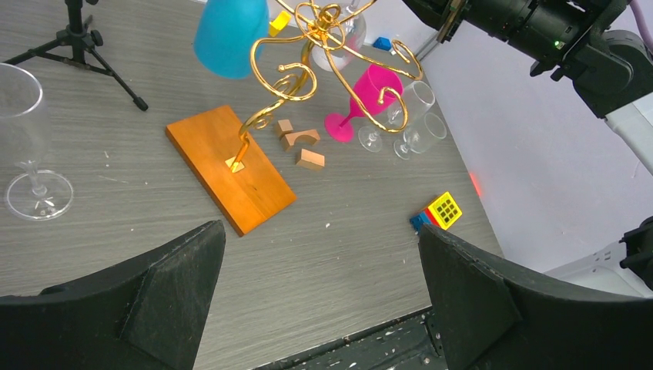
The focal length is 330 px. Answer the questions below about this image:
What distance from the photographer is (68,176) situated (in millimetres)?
440

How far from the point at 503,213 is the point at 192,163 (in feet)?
2.599

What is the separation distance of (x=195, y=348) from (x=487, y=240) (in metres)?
0.881

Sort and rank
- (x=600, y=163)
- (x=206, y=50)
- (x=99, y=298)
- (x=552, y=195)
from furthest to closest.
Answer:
(x=552, y=195), (x=600, y=163), (x=206, y=50), (x=99, y=298)

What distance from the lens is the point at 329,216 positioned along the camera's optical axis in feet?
2.072

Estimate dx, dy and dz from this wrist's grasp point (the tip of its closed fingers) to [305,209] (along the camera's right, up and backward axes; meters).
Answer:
(-0.036, -0.025, -0.462)

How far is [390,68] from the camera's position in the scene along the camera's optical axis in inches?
25.31

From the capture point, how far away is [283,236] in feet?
1.855

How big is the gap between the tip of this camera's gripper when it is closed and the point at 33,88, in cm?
29.4

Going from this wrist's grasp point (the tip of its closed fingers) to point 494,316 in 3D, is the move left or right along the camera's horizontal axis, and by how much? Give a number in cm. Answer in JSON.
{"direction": "right", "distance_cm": 4.5}

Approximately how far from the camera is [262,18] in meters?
0.354

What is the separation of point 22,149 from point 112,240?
0.169 metres

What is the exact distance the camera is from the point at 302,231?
0.588m

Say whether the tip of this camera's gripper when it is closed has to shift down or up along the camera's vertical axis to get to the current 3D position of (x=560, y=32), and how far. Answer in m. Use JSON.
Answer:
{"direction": "up", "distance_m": 0.173}

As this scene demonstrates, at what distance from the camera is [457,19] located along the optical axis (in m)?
0.352

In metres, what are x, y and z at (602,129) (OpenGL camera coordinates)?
(0.598, 0.121, -0.713)

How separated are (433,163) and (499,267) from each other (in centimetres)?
82.2

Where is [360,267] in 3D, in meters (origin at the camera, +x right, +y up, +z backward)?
(0.064, -0.152, -0.618)

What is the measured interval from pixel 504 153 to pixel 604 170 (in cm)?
21.9

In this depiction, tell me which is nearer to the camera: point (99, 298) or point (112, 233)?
point (99, 298)

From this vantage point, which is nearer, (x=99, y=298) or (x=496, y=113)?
(x=99, y=298)

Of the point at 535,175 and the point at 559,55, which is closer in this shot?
the point at 559,55

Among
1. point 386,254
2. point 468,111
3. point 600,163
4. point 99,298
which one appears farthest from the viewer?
point 468,111

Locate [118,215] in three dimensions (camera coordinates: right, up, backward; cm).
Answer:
(-28.5, -4.1, -45.1)

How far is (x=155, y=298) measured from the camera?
0.290ft

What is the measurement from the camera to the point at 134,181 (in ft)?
1.575

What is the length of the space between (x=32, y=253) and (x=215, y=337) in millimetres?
242
